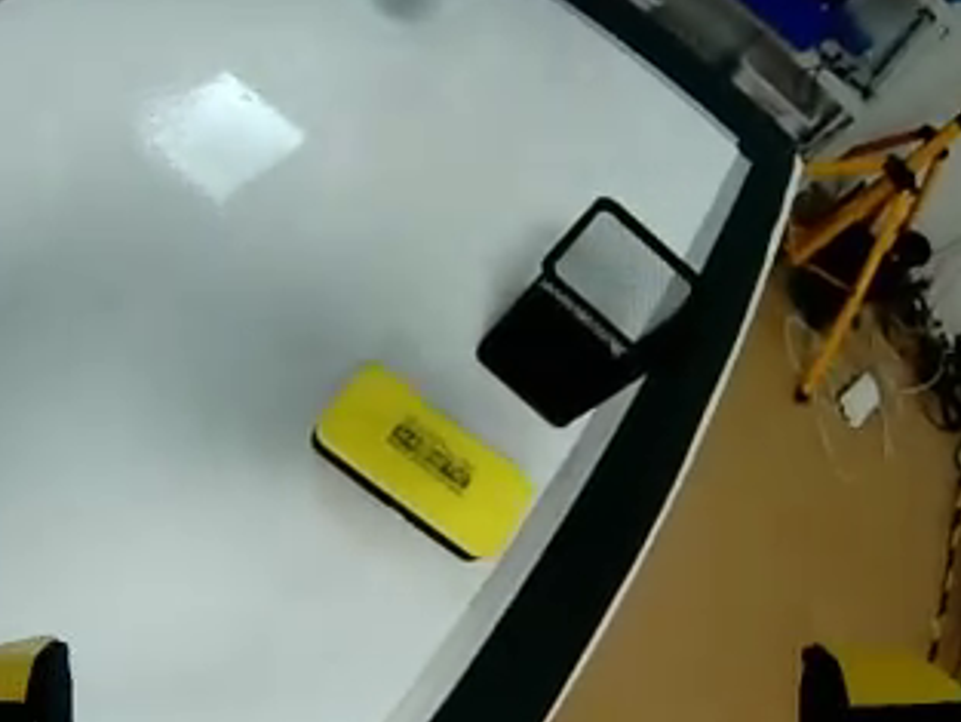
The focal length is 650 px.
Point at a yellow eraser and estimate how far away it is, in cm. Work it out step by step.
Pixel: (409, 453)
Edges: (335, 396), (514, 531)
Span in pixels = √((514 - 335)² + (531 - 396)²) = 224 px
True span ≈ 11.1 cm
Distance = focal length × true span / span in pixels = 650 × 11.1 / 224 = 32.2 cm
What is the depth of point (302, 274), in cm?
36.5
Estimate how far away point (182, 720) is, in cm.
25.0
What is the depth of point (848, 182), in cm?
183.4
